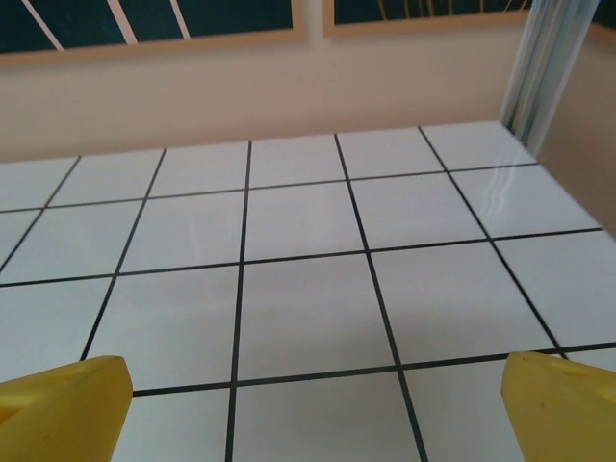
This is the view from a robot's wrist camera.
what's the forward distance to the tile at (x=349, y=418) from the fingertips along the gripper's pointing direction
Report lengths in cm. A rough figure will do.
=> 7 cm.
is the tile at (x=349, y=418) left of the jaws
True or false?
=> False.
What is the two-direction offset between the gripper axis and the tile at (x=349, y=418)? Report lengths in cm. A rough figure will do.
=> Right: 2 cm / down: 11 cm.
